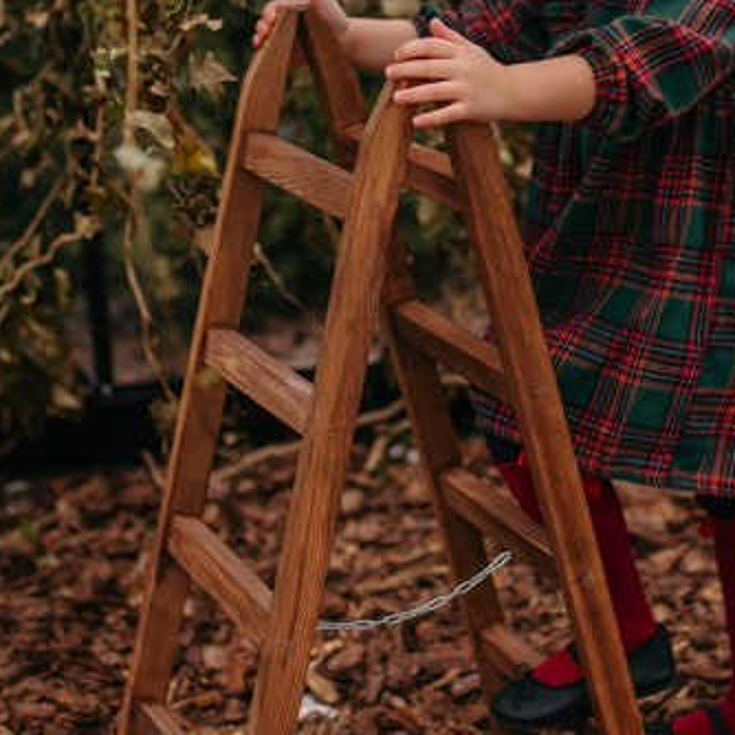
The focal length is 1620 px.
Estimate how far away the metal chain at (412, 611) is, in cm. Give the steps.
Edges: (319, 632), (512, 557)
Physical span ≈ 23.1 cm
Apparent span = √((512 − 319)² + (632 − 557)²) = 207 px
Depth = focal length × physical span ÷ apparent span = 1620 × 23.1 ÷ 207 = 180.8 cm
